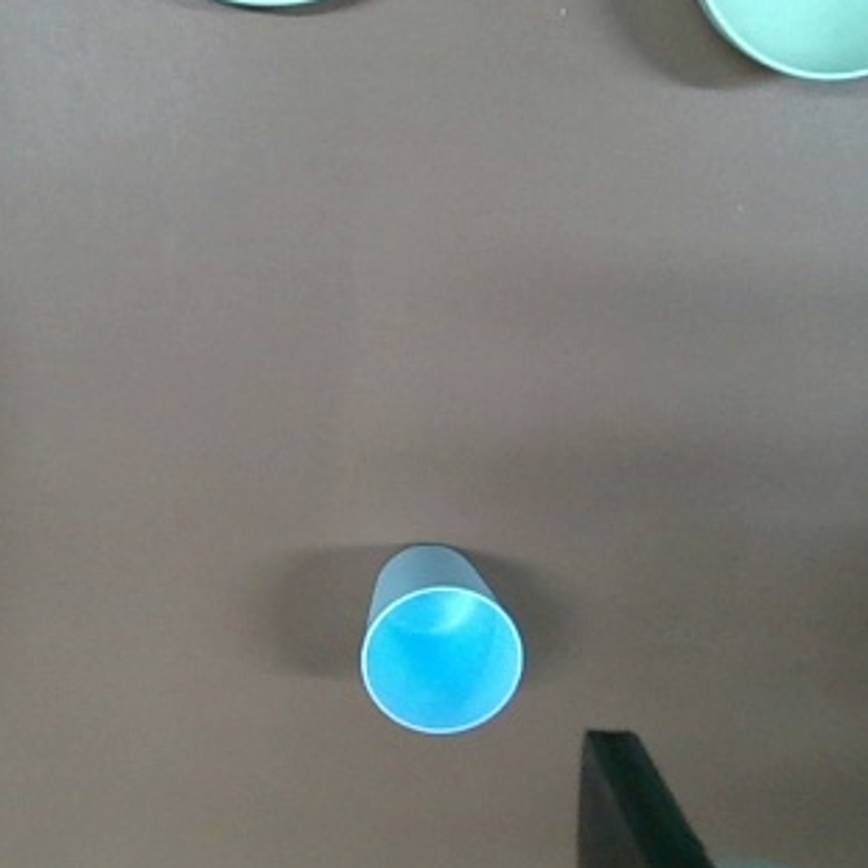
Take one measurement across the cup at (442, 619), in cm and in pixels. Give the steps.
True span ≈ 9.4 cm
Opposite edges: (442, 547), (442, 732)
Apparent span = 732 − 547 = 185 px
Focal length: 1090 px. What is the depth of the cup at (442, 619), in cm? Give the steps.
Distance from the camera = focal length × true span ÷ apparent span = 1090 × 9.4 ÷ 185 = 55.4 cm
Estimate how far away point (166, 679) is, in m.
0.61
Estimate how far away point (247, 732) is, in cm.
61.9
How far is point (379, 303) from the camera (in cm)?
56.7
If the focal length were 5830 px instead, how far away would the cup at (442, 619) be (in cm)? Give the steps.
Distance from the camera = focal length × true span ÷ apparent span = 5830 × 9.4 ÷ 185 = 296.2 cm
